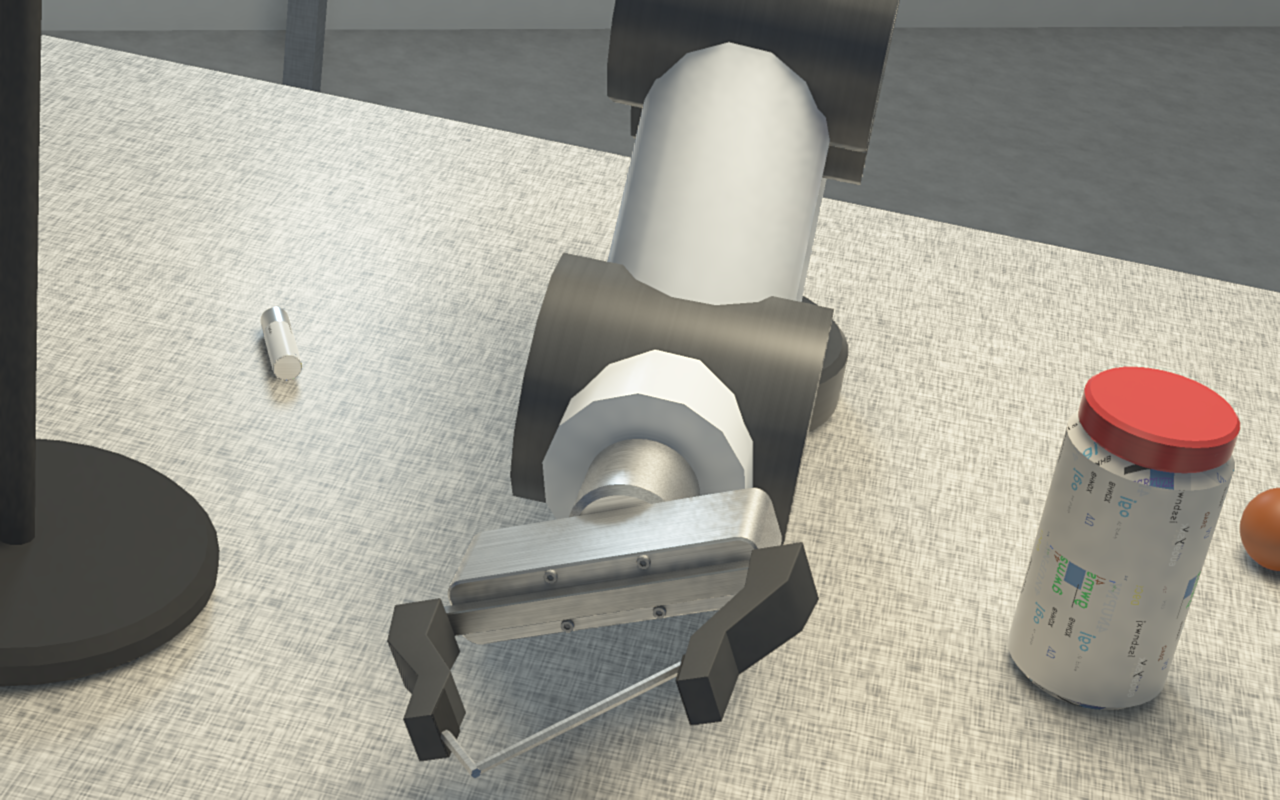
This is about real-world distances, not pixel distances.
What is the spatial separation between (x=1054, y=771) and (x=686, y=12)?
0.339m

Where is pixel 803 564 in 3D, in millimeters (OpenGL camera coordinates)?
(54, -55, -718)

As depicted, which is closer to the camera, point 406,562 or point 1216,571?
point 406,562

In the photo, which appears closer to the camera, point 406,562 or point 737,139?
point 737,139

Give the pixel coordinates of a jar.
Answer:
[1123, 537]

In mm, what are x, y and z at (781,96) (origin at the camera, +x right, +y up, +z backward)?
(57, 122, -869)

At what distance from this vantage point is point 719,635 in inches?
27.03

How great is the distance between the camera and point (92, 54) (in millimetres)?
1377

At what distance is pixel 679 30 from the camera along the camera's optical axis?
87.1 centimetres

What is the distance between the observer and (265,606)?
0.890 meters

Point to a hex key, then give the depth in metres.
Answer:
(556,728), 0.678 metres

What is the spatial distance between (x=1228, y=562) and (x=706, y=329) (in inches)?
13.28

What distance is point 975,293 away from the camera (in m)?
1.255

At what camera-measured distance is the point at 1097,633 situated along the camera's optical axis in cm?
88.6

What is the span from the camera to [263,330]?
107.7 centimetres

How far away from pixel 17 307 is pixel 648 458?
248 millimetres

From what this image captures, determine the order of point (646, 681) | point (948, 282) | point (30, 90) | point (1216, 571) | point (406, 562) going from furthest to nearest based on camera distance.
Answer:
point (948, 282)
point (1216, 571)
point (406, 562)
point (30, 90)
point (646, 681)

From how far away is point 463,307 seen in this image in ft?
3.763

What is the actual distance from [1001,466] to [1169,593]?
0.210 metres
